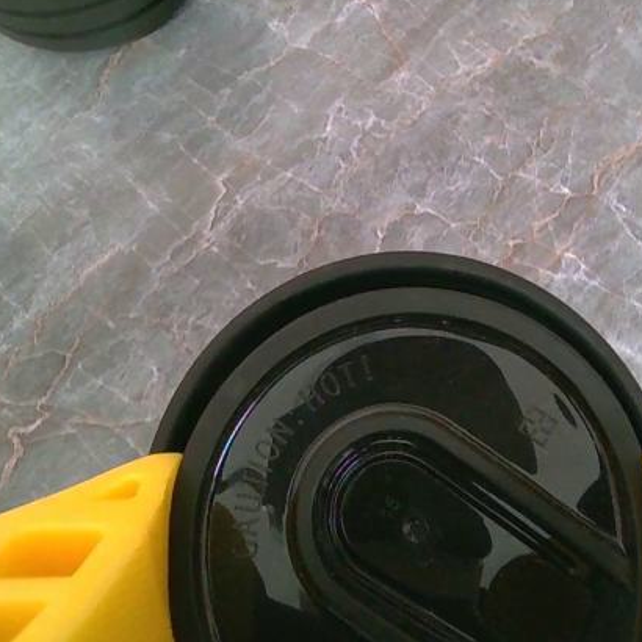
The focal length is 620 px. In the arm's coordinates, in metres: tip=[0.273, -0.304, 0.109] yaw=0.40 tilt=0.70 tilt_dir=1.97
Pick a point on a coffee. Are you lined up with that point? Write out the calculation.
Coffee: at (411, 472)
Where the gripper would land if lowered vertically: (410, 497)
Offset right in the image ≈ 0.001 m
Offset up in the image ≈ 0.004 m
Image right, in the arm's axes = (cos(yaw), sin(yaw)) = (cos(0.40), sin(0.40)) = (0.921, 0.389)
Image up, in the arm's axes = (-sin(yaw), cos(yaw)) = (-0.389, 0.921)
Move = offset right × image right + offset up × image up = 0.001 × (0.921, 0.389) + 0.004 × (-0.389, 0.921) = (-0.001, 0.004) m
Goal = tip + move = (0.273, -0.304) + (-0.001, 0.004) = (0.272, -0.300) m
Length of the move = √((-0.001)² + 0.004²) = 0.004 m
Lined up (within 0.02 m)? 0.004 < 0.02, so yes
